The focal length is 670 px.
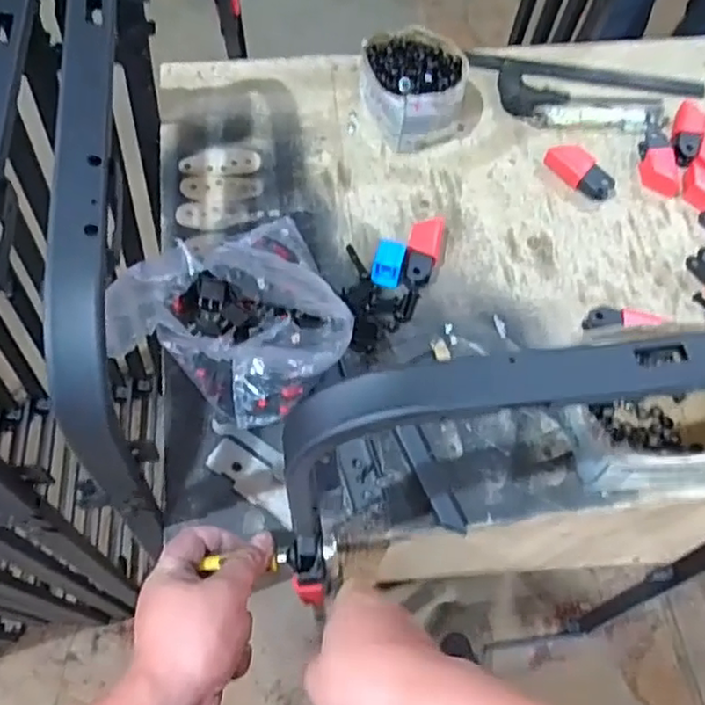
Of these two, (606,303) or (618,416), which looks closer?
(618,416)

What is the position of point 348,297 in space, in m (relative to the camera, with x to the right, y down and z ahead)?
(-0.004, -0.059, 0.720)

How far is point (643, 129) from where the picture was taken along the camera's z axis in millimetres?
865

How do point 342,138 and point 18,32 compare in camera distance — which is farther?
point 342,138

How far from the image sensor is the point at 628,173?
84.6cm

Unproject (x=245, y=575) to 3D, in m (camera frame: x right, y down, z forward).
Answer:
(-0.070, 0.147, 0.440)

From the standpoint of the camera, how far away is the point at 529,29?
1159 millimetres

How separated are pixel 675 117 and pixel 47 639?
1381 mm

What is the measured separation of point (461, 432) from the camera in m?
0.67

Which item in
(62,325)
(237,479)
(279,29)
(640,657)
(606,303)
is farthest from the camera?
(279,29)

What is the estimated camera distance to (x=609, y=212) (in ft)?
2.66

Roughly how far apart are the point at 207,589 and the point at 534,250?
1.779ft

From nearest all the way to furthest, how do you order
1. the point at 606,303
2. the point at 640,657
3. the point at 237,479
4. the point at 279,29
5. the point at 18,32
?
1. the point at 18,32
2. the point at 237,479
3. the point at 606,303
4. the point at 640,657
5. the point at 279,29

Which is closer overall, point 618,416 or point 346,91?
point 618,416

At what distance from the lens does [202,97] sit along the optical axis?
0.85 metres

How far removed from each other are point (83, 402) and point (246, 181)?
484 mm

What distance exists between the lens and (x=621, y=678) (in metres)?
1.26

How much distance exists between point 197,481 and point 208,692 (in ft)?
0.84

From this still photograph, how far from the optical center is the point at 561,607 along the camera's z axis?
1.34 m

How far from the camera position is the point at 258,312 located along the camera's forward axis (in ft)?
2.29

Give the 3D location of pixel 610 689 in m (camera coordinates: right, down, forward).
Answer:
(0.485, 0.634, 1.253)

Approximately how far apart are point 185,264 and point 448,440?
1.007 feet

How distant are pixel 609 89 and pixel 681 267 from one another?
286 millimetres
